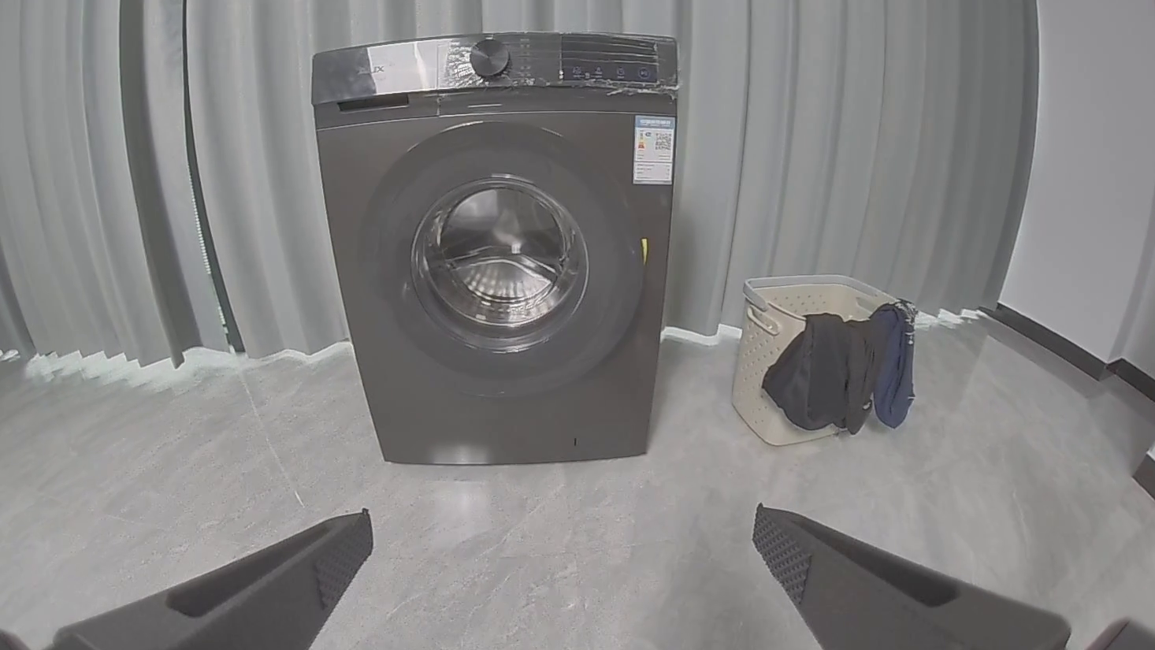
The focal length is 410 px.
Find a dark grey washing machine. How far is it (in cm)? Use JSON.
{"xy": [494, 171], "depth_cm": 60.6}
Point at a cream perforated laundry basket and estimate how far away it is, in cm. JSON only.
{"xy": [835, 293], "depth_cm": 100.8}
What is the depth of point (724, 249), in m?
1.279
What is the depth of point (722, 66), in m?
1.068
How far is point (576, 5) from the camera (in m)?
0.978
